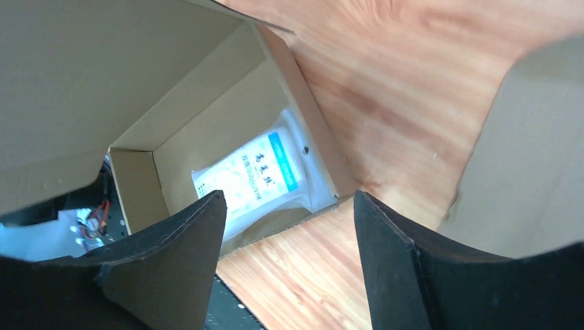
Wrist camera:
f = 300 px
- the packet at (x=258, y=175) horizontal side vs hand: left
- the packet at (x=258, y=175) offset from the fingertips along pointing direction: 93 millimeters
